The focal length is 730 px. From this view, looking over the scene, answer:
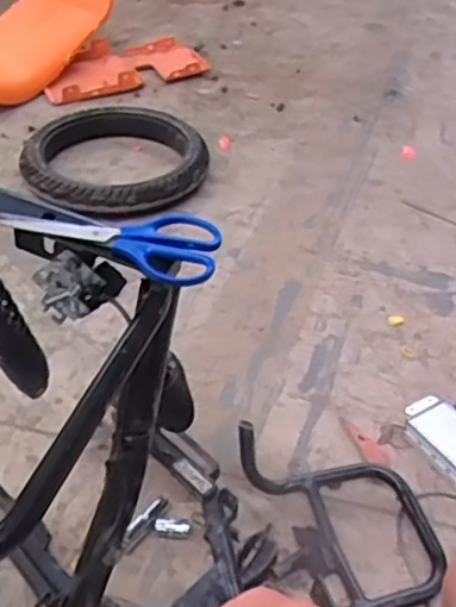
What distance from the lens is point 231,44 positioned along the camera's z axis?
197.6 cm

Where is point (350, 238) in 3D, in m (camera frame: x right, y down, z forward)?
(0.216, -0.115, 1.290)

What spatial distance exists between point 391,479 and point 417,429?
0.091 metres

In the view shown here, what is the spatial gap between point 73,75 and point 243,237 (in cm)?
74.5

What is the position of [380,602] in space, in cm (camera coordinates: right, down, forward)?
(15.8, 31.1, 78.8)

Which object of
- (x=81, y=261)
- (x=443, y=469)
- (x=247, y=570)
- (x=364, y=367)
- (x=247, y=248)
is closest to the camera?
(x=81, y=261)

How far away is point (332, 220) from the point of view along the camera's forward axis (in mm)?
1333

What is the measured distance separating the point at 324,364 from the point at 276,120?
0.771 m

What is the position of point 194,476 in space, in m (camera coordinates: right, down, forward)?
(-0.039, 0.198, 0.847)

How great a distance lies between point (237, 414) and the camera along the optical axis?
3.229 feet

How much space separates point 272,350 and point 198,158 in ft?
1.548

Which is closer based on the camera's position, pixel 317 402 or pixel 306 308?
pixel 317 402

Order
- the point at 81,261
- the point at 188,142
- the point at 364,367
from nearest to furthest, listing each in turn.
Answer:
the point at 81,261
the point at 364,367
the point at 188,142

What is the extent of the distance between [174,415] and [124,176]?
743 millimetres

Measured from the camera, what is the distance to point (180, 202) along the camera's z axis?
132.7cm

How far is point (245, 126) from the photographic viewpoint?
1.618 meters

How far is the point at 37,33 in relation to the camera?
5.993ft

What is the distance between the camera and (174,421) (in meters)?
0.801

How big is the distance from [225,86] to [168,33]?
34.9cm

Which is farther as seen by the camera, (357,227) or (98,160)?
(98,160)

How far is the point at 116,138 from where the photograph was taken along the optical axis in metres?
1.524

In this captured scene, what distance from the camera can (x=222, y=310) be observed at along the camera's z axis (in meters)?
1.154

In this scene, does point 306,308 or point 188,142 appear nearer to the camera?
point 306,308
